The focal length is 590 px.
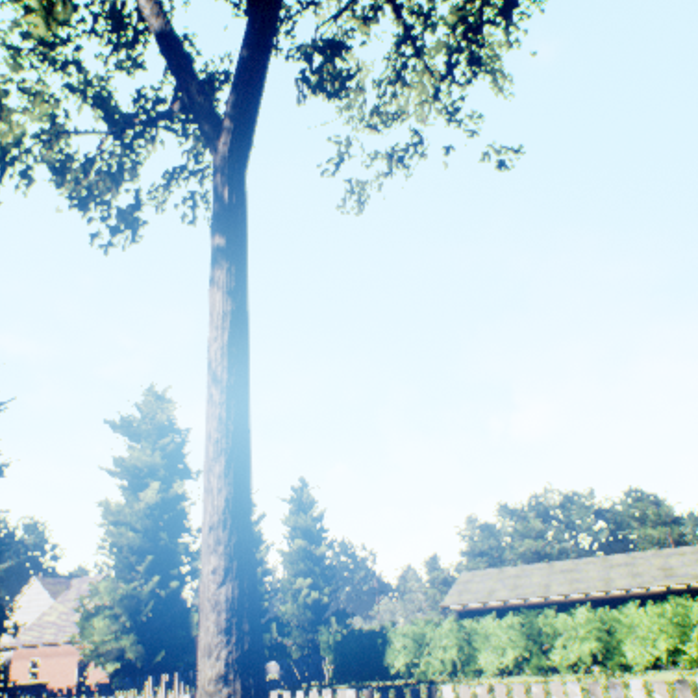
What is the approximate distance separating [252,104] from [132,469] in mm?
20594

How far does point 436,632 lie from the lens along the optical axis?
30.2 m

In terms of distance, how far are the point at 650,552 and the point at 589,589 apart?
681 centimetres

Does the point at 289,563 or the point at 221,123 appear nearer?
the point at 221,123

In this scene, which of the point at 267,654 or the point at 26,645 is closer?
the point at 267,654

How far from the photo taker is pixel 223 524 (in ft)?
20.7

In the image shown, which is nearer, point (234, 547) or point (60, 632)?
point (234, 547)

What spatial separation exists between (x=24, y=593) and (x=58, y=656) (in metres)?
29.0

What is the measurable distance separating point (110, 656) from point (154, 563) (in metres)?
3.81

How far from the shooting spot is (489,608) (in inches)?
1295

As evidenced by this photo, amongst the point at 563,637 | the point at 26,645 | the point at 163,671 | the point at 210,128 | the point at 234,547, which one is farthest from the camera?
the point at 26,645

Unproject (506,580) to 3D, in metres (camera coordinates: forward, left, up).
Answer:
(35.18, -9.21, -13.96)

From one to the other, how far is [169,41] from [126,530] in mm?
20652

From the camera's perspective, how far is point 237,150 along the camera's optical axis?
8476mm

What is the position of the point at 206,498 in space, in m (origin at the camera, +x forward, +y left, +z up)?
(6.54, 1.66, -1.74)

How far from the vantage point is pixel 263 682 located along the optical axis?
19.1 ft

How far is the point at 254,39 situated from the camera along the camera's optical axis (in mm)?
8895

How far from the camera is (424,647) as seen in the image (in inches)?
1197

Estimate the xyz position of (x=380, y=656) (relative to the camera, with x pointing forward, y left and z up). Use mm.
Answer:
(30861, -1590, -16699)

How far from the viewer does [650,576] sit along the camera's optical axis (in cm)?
3080

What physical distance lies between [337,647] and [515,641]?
31.8 feet

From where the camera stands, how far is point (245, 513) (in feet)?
21.4

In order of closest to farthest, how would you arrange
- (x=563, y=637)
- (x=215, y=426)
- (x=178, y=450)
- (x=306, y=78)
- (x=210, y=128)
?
(x=215, y=426), (x=210, y=128), (x=306, y=78), (x=178, y=450), (x=563, y=637)
